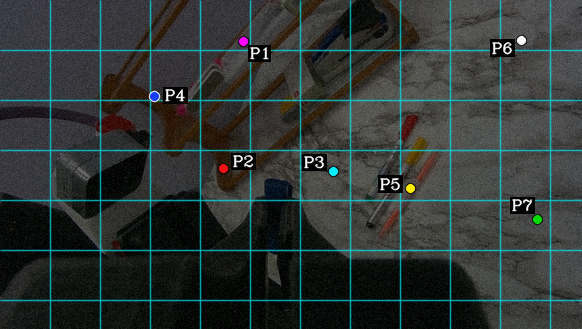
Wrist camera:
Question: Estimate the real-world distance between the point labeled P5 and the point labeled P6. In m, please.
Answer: 0.234

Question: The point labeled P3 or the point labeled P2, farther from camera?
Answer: point labeled P2

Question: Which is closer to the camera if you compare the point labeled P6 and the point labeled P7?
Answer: point labeled P7

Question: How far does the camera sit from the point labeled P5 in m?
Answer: 0.397

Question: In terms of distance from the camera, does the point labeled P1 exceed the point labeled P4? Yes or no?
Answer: No.

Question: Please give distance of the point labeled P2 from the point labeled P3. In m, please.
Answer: 0.308

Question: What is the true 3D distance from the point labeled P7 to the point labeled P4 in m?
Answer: 0.694

